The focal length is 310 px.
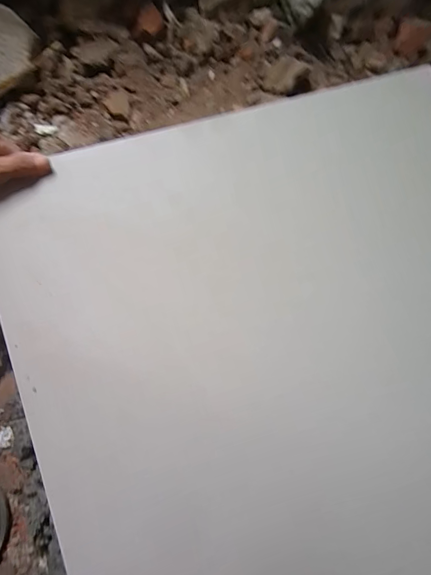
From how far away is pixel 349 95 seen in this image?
40.8 cm

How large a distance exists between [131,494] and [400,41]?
3.101 feet

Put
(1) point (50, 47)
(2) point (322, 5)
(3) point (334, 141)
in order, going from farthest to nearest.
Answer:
(2) point (322, 5) → (1) point (50, 47) → (3) point (334, 141)

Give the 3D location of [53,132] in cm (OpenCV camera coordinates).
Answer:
(-28.7, -27.2, 52.3)

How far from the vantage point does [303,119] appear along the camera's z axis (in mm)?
419

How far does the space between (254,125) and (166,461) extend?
0.577 meters

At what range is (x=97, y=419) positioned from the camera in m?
0.584

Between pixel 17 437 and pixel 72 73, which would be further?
pixel 72 73

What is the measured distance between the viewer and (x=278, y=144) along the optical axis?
1.424ft

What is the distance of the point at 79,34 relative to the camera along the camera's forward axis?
0.561 m

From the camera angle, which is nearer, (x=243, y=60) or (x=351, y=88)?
(x=351, y=88)

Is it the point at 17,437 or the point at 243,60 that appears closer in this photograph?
the point at 17,437

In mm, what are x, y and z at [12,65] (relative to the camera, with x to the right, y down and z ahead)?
(-361, -393, 516)

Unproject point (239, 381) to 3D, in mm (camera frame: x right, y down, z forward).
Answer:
(42, 180, 617)

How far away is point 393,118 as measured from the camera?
434mm

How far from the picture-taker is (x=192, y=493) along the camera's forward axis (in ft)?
1.816

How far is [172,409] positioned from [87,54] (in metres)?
0.679

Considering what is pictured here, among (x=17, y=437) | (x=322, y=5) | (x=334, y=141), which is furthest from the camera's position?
(x=322, y=5)

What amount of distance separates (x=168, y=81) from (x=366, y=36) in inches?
14.98

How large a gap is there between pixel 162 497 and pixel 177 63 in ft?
2.566

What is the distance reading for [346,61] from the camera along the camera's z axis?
58.3cm

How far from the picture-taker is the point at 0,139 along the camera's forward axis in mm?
313

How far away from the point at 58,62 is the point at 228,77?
12.01 inches
